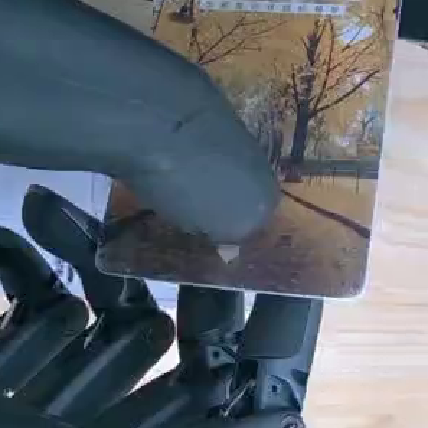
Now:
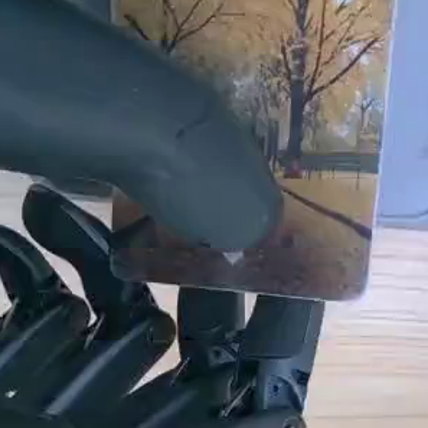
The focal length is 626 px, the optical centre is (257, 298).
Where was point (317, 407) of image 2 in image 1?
out of view
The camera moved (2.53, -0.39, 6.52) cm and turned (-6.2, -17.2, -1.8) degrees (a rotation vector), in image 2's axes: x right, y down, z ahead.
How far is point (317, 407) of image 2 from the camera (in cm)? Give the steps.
In image 1: out of view, so can't triangulate
Depth by eye: about 23.0 cm
